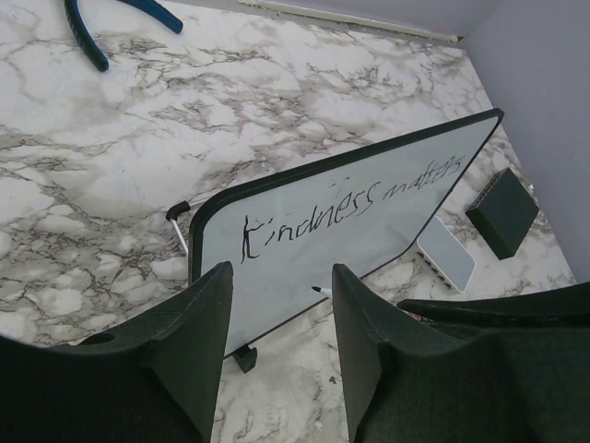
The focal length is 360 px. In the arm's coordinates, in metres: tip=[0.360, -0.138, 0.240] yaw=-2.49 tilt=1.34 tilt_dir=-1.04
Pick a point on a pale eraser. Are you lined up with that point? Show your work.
Pale eraser: pixel (445, 257)
Going straight down, the gripper lands at: (179, 337)
Gap right in the image ≈ 0.341 m
Gap up in the image ≈ 0.124 m
Image right, in the arm's axes = (cos(yaw), sin(yaw)) = (cos(-2.49), sin(-2.49)) = (-0.795, -0.606)
Image up, in the arm's axes = (-sin(yaw), cos(yaw)) = (0.606, -0.795)
Move = gap right × image right + gap up × image up = 0.341 × (-0.795, -0.606) + 0.124 × (0.606, -0.795) = (-0.196, -0.305) m
Goal = tip + move = (0.360, -0.138) + (-0.196, -0.305) = (0.164, -0.443) m
Distance to move = √((-0.196)² + (-0.305)²) = 0.363 m
Lined up (within 0.02 m)? 0.363 ≥ 0.02, so no
